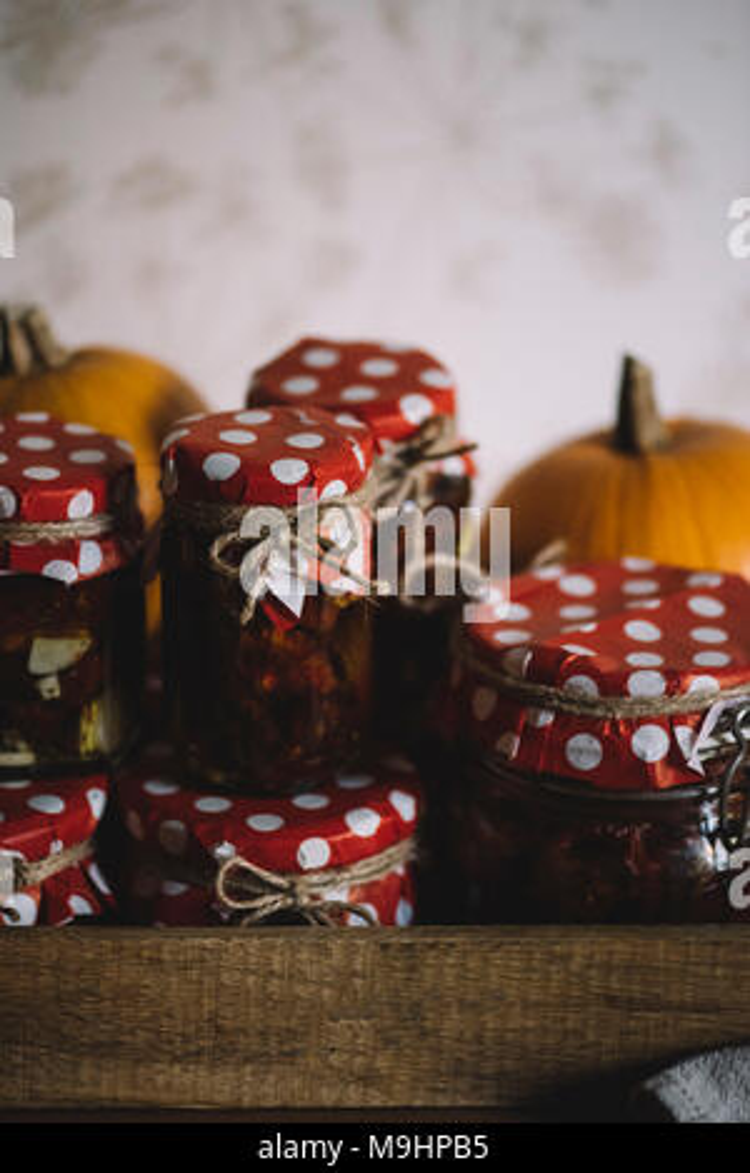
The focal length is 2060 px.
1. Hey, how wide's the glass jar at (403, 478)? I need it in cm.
The physical width of the glass jar at (403, 478) comes out to 8.2cm.
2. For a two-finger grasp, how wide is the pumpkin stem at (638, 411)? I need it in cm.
To grasp the pumpkin stem at (638, 411), the gripper must open about 1.7cm.
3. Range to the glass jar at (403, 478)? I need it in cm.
In this image, the depth of the glass jar at (403, 478) is roughly 69.7cm.
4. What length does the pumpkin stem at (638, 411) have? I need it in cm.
The estimate for the length of the pumpkin stem at (638, 411) is 4.1cm.
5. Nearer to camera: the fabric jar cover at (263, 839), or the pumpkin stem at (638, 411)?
Out of the fabric jar cover at (263, 839) and the pumpkin stem at (638, 411), closest to the camera is the fabric jar cover.
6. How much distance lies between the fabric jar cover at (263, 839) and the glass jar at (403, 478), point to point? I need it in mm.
As the crow flies, the fabric jar cover at (263, 839) to the glass jar at (403, 478) is 137mm.
